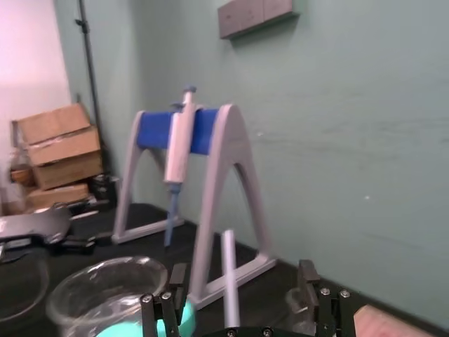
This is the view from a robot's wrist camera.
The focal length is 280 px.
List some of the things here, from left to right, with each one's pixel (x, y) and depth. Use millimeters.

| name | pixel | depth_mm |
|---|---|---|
| cardboard box | [37, 199] | 1481 |
| cardboard box | [62, 147] | 1522 |
| small clear glass container | [95, 299] | 271 |
| gray pipette stand | [229, 147] | 375 |
| gray wall-mounted box | [237, 17] | 755 |

